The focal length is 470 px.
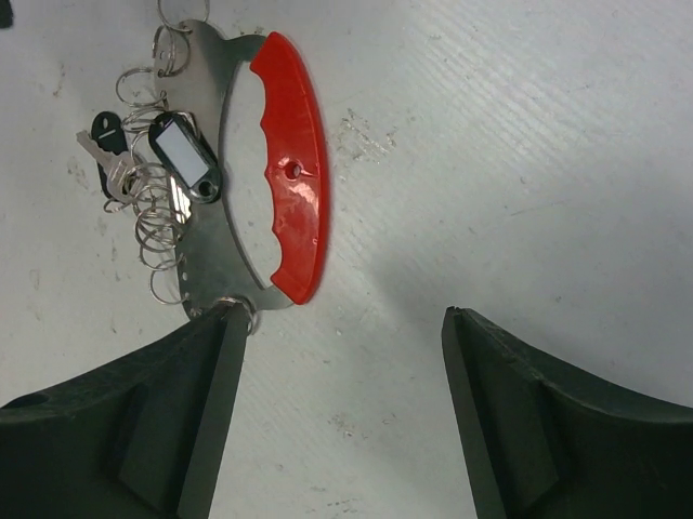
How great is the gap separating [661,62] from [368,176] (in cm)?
10.7

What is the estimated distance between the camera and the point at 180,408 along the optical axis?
0.314 feet

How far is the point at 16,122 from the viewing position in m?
0.284

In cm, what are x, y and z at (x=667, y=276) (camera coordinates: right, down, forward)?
(10.7, 0.6, 15.4)

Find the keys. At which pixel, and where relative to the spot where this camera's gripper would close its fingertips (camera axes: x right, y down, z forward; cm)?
(102,157), offset (-13.2, -7.4, 10.8)

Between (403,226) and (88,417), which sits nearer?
(88,417)

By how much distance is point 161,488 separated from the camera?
0.087 metres

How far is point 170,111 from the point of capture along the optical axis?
8.97 inches

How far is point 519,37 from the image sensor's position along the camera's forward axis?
0.538ft

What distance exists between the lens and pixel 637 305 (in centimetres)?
15.9

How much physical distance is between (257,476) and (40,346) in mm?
173

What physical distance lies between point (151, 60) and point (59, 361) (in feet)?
0.637

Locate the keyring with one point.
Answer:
[291,172]

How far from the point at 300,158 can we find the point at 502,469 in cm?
14.8

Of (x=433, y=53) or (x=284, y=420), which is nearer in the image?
(x=433, y=53)

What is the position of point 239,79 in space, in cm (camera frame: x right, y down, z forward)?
(-4.9, -8.2, 21.4)

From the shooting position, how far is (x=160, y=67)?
0.763 ft

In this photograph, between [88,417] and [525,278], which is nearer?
[88,417]

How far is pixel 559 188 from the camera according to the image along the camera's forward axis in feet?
0.540
